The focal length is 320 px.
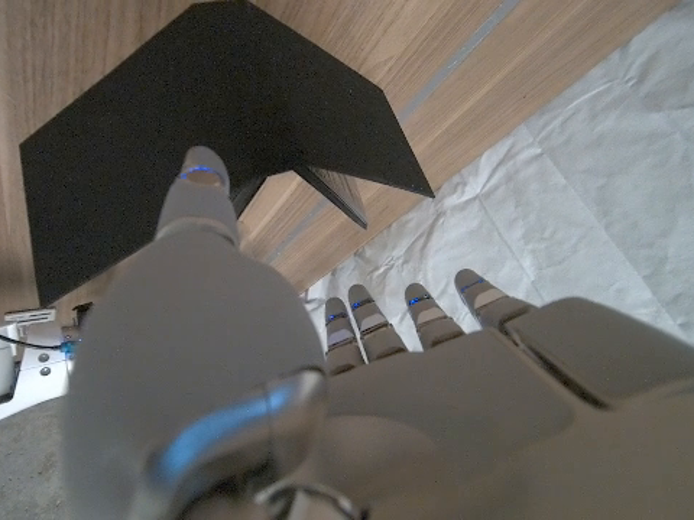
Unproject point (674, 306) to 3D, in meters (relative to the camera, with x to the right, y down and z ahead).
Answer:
(0.425, 0.058, 0.455)

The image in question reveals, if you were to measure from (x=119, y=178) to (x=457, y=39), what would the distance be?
327 millimetres

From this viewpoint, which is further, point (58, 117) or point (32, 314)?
point (32, 314)

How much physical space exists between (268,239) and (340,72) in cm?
31.3

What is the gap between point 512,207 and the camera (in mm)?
577

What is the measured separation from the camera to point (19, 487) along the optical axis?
1.782ft

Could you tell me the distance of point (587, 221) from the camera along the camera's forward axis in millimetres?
513

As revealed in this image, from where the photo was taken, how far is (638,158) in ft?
1.558

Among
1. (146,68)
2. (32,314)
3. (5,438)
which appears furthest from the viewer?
(5,438)

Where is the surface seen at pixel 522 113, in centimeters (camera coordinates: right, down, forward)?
(26.9, -20.8, 53.4)

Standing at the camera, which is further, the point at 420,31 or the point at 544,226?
the point at 544,226

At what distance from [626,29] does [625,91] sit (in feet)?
0.228

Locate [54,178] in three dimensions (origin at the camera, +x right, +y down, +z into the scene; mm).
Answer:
(-203, -52, 208)

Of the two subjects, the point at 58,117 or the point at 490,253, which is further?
the point at 490,253

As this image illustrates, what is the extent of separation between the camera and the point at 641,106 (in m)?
0.471

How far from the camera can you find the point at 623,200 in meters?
0.485

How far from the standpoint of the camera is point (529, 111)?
53.9 cm

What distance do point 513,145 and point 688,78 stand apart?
0.194 meters

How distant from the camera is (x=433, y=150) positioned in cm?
51.7

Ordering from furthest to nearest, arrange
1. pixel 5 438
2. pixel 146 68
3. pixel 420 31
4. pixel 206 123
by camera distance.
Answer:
pixel 5 438, pixel 420 31, pixel 146 68, pixel 206 123

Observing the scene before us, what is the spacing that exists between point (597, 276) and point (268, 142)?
20.99 inches

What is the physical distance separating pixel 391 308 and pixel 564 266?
0.324 meters

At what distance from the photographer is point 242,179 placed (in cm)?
17.1
